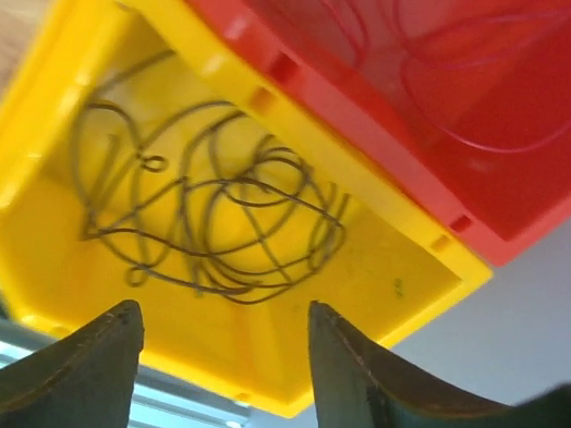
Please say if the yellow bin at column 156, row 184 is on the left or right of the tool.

left

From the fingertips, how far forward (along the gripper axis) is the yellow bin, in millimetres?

about 89 millimetres

